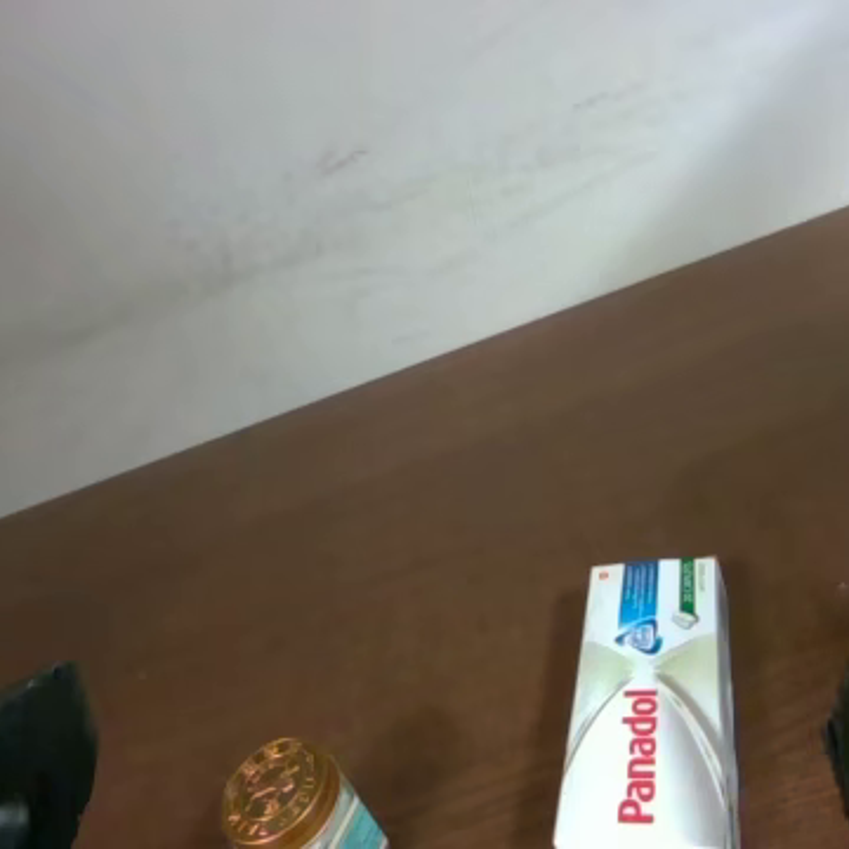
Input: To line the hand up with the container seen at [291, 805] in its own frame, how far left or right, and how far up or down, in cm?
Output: 5.2 centimetres to the left; 13.1 centimetres down
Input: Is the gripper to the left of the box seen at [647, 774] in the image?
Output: yes
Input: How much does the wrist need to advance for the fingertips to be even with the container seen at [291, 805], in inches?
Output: around 3.3 inches
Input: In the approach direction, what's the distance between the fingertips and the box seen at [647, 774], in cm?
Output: around 9.3 centimetres
